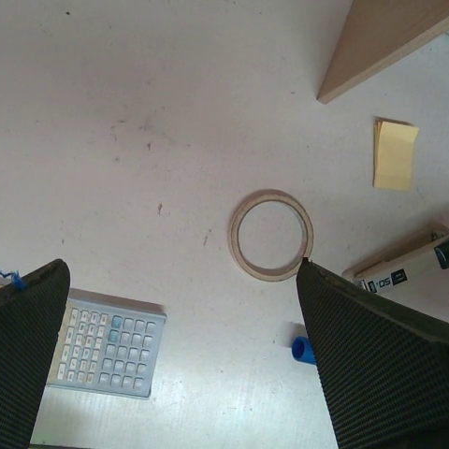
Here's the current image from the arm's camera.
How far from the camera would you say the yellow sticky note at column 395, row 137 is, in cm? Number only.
42.3
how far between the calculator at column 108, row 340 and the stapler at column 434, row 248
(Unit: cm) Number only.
34.2
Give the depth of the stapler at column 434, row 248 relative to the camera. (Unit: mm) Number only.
377
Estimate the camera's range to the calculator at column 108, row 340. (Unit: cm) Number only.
33.7
